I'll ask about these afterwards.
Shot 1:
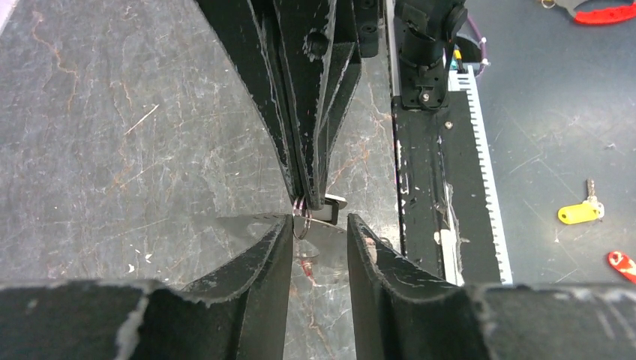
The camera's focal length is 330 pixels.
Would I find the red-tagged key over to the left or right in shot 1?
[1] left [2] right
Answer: [2] right
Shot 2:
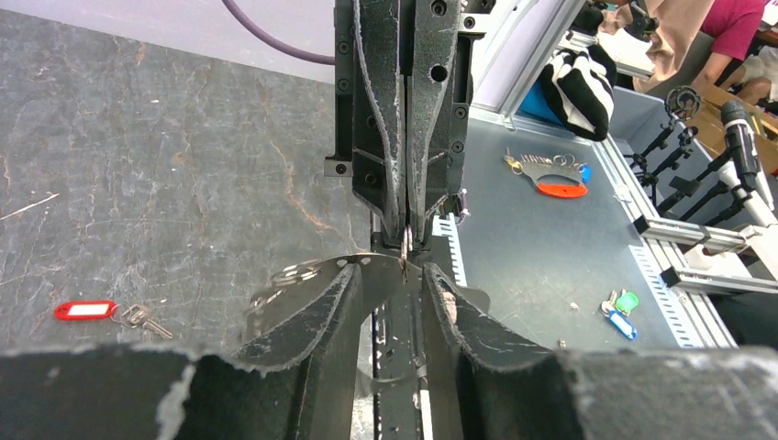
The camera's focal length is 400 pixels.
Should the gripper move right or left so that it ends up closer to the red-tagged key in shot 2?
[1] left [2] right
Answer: [1] left
